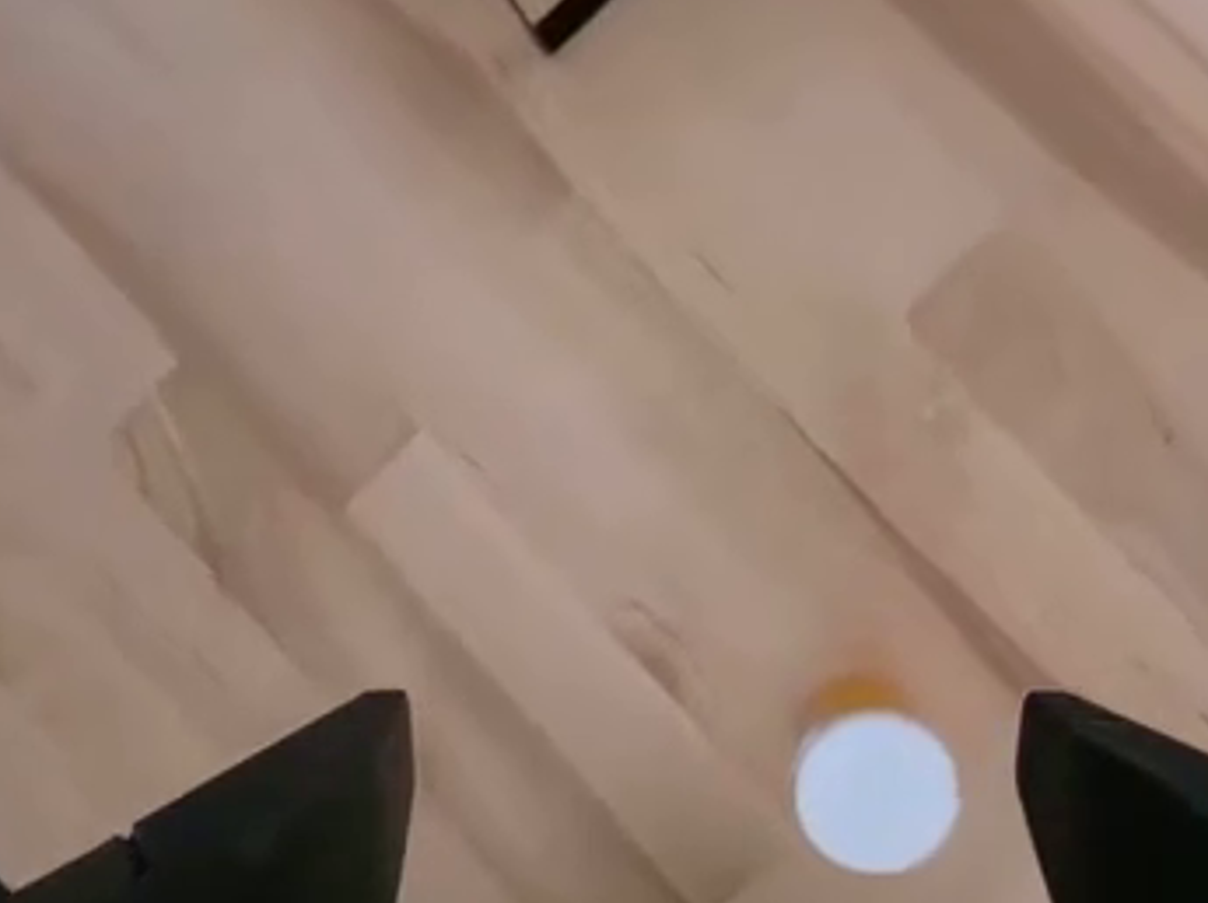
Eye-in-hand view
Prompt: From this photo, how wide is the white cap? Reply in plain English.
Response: 4.3 cm or so.

